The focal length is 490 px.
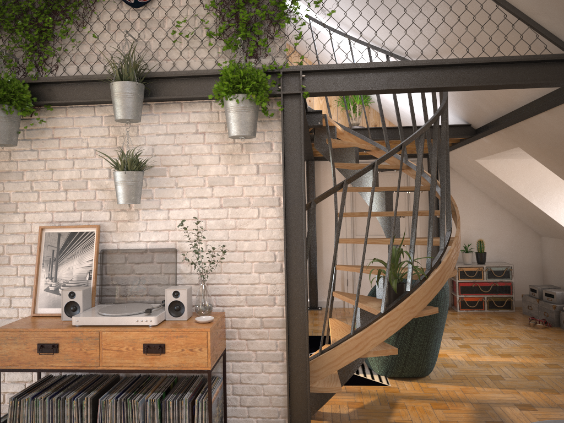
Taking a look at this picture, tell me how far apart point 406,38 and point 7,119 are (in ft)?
11.2

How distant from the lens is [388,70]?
3.10 m

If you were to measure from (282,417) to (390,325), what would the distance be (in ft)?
3.01

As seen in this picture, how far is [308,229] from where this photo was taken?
3322mm

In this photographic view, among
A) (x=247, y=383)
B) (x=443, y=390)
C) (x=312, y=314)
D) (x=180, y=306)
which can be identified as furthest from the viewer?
(x=312, y=314)

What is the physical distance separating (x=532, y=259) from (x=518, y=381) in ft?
12.0

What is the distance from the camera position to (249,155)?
320cm

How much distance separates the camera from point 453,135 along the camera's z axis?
5454 mm

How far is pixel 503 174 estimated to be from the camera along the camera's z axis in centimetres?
643

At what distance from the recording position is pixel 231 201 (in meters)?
3.20

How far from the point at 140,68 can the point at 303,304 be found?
1836 mm

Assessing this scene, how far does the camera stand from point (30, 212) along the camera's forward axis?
3312mm

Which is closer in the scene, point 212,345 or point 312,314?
point 212,345

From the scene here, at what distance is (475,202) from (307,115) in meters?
4.33

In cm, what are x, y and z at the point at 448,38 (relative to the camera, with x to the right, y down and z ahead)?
(137, -125, 401)

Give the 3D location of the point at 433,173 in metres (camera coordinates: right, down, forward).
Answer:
(1.13, -0.13, 3.66)

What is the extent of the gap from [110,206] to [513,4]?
2.89 m

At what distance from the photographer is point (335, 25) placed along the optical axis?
5.62m

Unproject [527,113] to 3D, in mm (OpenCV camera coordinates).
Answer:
(2012, -630, 3993)

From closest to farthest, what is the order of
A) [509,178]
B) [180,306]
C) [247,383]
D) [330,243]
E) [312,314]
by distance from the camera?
[180,306] → [247,383] → [509,178] → [312,314] → [330,243]

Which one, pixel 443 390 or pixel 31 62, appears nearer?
pixel 31 62

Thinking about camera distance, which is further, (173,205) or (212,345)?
(173,205)

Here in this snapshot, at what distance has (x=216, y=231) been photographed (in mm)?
3202
